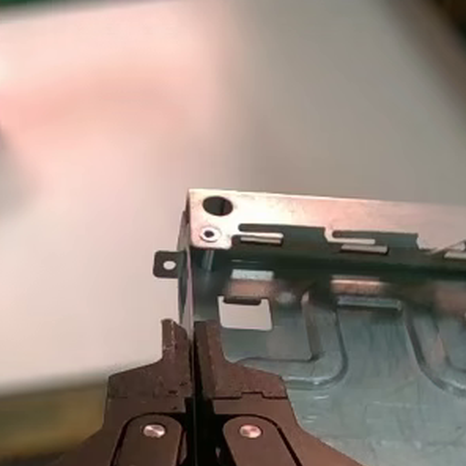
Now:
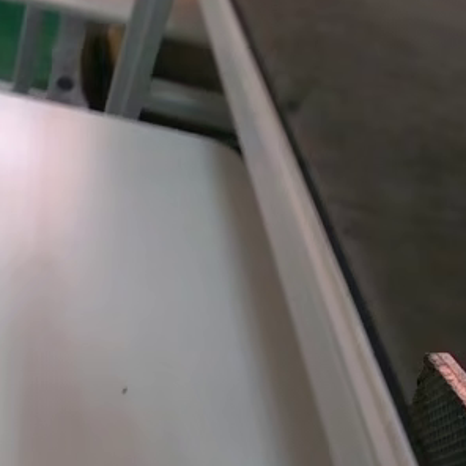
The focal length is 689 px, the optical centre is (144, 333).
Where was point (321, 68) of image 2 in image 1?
out of view
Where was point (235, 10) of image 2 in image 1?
out of view
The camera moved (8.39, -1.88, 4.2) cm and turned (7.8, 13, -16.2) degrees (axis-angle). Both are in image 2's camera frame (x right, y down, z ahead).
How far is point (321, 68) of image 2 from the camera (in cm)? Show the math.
In image 1: out of view, so can't triangulate
Depth by eye ≈ 51.7 cm
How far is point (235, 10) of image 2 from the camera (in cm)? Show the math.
In image 1: out of view, so can't triangulate
Depth by eye ≈ 57.0 cm
